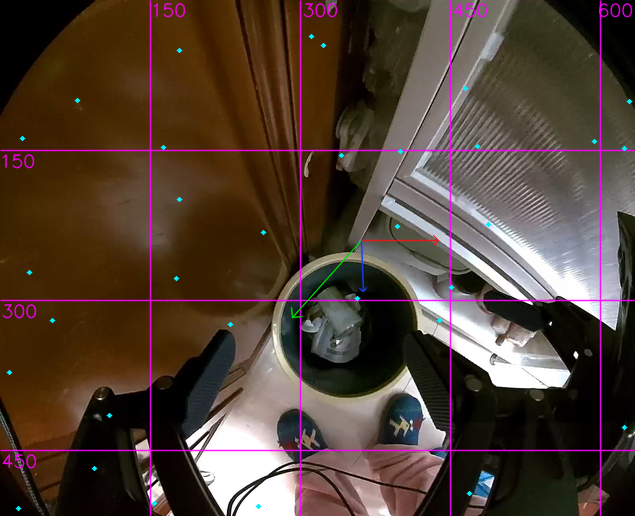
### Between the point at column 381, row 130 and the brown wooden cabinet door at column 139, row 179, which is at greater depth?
the point at column 381, row 130

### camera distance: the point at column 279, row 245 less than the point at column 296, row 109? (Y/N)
N

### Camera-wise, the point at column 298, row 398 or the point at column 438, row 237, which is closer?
the point at column 438, row 237

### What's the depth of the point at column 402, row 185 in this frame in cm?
20.4 cm

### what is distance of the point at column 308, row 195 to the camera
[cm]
23.8 cm

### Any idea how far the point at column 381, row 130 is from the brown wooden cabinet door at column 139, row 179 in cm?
20.1 cm

